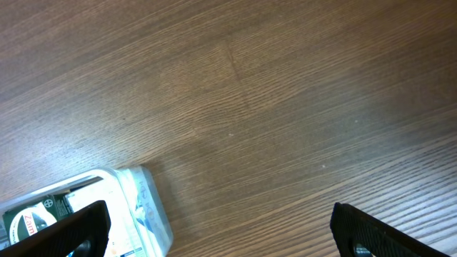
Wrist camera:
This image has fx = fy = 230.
[INFO] the green Zam-Buk box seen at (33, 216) vertical alignment error from the gripper's centerline, hand camera: 114 mm down
[INFO] fingertips to the container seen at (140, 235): 94 mm left, then 140 mm down, then 107 mm forward
[INFO] lateral gap from the gripper to the green Zam-Buk box: 203 mm left
